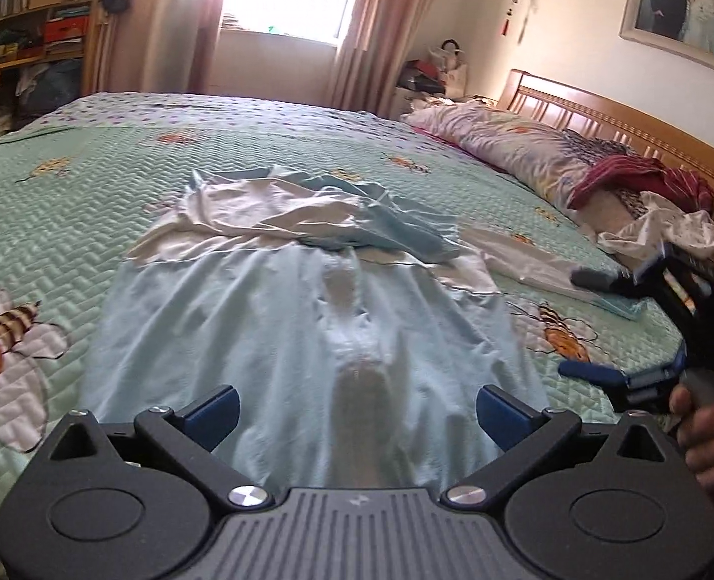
In camera coordinates, the green quilted bee-print bedspread located at (80, 194) has a depth of 41.6 centimetres.
The z-distance from the camera to the point at (437, 452) is 23.0 centimetres.
The distance between the lens and the point at (397, 423) is 23.8 centimetres.
The point at (81, 197) appears at a camera distance of 41.1 centimetres.
Measured in 3D, the distance from the point at (81, 197) to the green quilted bee-print bedspread located at (80, 194) is 1.0 centimetres.
